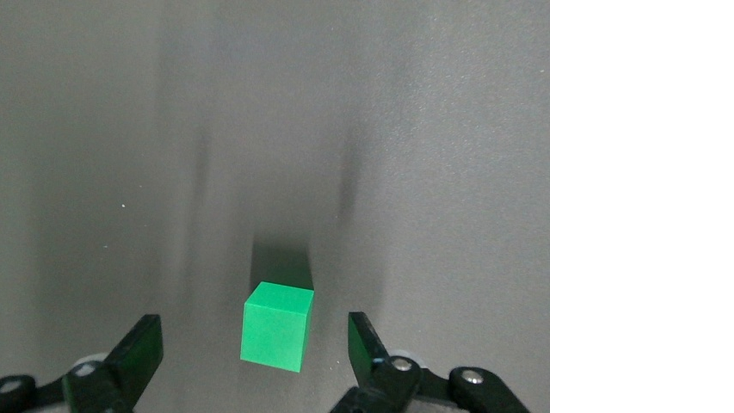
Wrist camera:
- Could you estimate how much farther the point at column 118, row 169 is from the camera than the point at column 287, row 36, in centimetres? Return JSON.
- {"estimate_cm": 3.8}
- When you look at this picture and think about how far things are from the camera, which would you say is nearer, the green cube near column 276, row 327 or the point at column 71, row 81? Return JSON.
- {"estimate": "green cube near column 276, row 327"}
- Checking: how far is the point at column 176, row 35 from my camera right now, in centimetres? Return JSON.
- {"estimate_cm": 20.4}
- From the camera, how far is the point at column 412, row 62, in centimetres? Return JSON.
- {"estimate_cm": 17.6}
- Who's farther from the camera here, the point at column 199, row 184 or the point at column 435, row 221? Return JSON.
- {"estimate": "point at column 199, row 184"}
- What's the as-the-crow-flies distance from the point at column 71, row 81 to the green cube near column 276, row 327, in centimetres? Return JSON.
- {"estimate_cm": 21.0}
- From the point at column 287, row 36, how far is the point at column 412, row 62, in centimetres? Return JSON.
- {"estimate_cm": 7.0}
